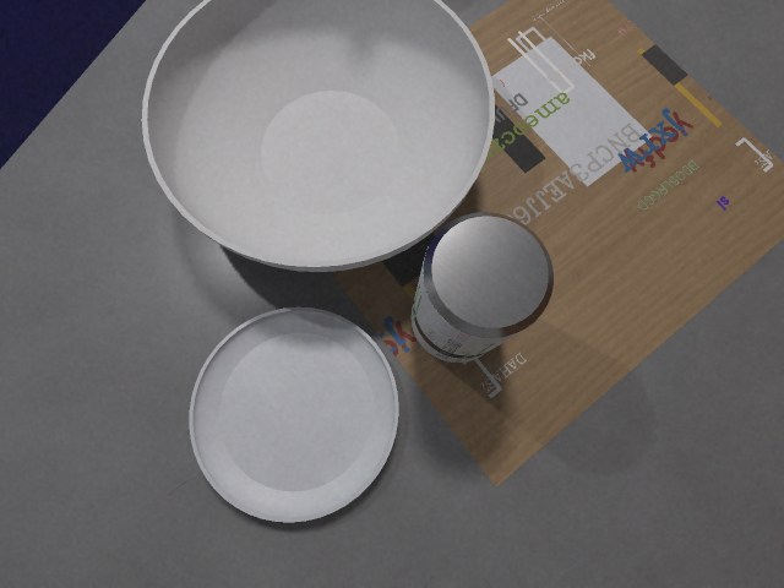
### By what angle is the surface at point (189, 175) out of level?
51 deg.

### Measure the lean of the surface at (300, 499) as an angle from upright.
68 deg.

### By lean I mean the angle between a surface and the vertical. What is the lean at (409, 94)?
61 deg.

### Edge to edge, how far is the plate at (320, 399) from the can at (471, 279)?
3 cm.

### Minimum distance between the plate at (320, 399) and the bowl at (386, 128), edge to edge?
3 cm.

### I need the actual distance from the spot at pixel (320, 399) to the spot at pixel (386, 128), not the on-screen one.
22 cm.

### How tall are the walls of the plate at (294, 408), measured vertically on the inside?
1 cm.

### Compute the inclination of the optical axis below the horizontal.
76 deg.

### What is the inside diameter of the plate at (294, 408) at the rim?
14 cm.

